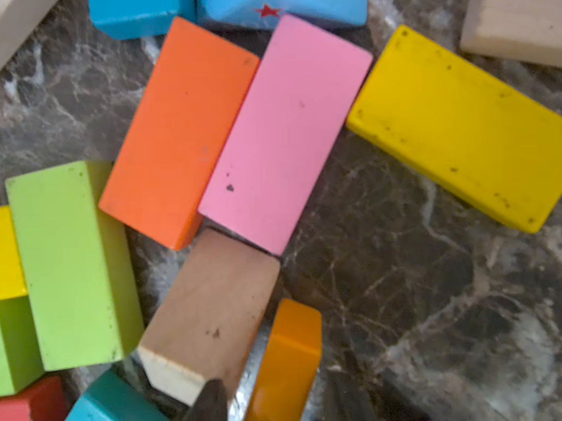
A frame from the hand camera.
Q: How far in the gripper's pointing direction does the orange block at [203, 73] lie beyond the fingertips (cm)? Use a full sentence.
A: The gripper's remaining advance to be level with the orange block at [203, 73] is 4.7cm.
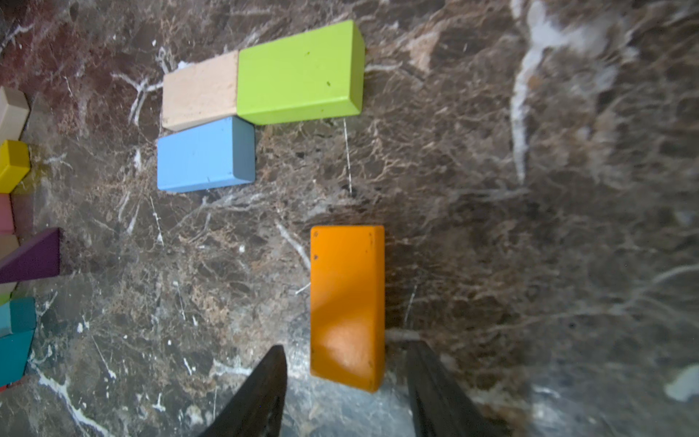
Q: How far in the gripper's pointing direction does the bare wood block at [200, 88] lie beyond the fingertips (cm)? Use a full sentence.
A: The gripper's remaining advance to be level with the bare wood block at [200, 88] is 8.1cm.
